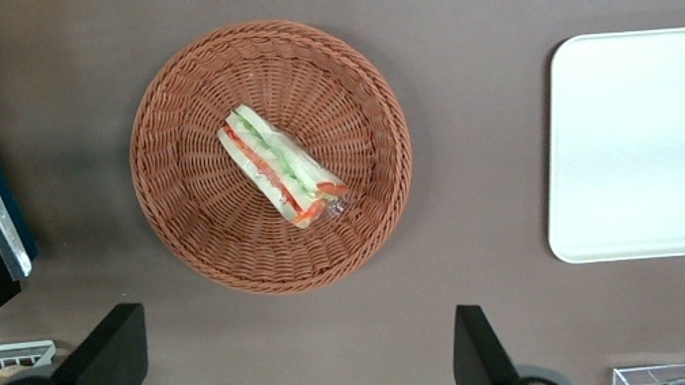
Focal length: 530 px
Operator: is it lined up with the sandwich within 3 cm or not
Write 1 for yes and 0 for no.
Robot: 0
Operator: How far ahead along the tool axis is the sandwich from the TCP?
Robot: 34.4 cm.
